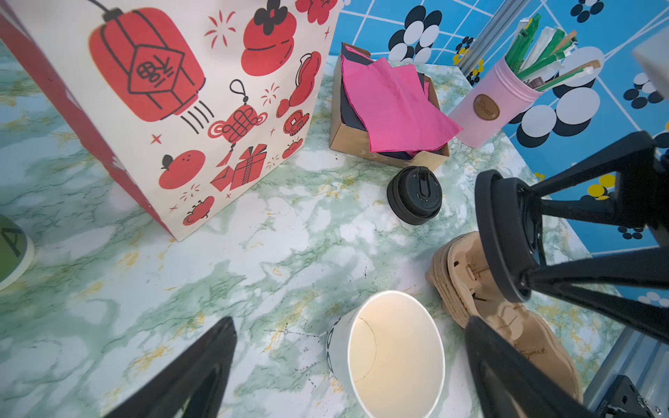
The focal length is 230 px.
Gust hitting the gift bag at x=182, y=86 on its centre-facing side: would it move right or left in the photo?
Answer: Left
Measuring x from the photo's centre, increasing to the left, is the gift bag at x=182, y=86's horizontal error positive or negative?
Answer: Positive
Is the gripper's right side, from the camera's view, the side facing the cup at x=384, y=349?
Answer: Yes
